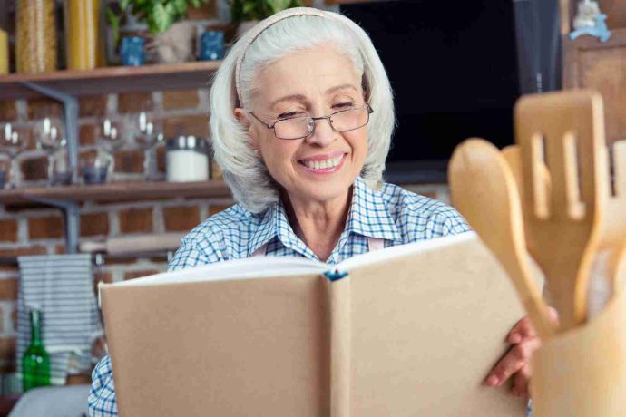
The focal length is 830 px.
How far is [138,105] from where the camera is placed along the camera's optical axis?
269cm

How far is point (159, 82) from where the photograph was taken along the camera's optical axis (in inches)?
102

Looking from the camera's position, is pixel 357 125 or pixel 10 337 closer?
pixel 357 125

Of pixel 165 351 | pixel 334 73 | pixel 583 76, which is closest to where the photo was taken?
pixel 165 351

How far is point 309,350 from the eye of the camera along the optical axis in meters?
0.81

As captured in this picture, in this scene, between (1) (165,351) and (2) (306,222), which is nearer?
(1) (165,351)

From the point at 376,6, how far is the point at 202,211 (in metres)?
0.83

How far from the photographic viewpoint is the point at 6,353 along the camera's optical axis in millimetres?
2719

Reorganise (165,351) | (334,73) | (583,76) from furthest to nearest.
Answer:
(583,76) → (334,73) → (165,351)

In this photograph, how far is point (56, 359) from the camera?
8.46 ft

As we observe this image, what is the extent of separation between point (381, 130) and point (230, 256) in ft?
1.25

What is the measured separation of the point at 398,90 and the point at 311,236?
3.38ft

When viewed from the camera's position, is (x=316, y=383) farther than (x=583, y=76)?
No

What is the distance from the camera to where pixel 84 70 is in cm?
250

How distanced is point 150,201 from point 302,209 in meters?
1.31

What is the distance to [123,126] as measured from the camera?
8.30 feet

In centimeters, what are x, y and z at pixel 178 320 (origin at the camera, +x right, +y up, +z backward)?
(-13, -11, -81)

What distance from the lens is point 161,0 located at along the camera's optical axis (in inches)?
96.7

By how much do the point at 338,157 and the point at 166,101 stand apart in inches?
54.8

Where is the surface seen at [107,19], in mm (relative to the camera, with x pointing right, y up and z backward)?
(-667, 614, -2705)

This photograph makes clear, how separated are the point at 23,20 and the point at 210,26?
1.97 ft

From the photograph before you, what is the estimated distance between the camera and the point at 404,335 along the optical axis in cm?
85

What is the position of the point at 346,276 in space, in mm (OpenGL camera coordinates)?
(30, -61, -757)
